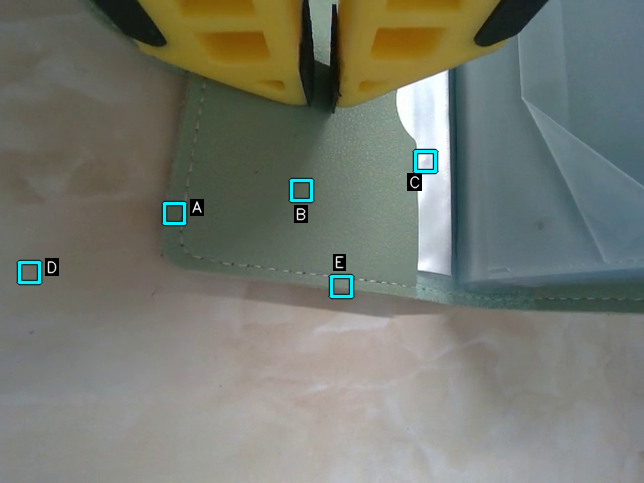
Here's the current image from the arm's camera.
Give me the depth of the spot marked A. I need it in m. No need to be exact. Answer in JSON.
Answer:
{"result_m": 0.08}
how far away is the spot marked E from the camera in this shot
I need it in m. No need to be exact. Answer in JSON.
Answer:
{"result_m": 0.09}
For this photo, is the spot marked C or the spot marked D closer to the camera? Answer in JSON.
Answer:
{"result": "spot marked D"}
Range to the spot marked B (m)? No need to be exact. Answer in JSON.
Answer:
{"result_m": 0.09}
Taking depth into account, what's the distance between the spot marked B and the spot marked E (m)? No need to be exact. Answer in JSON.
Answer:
{"result_m": 0.02}
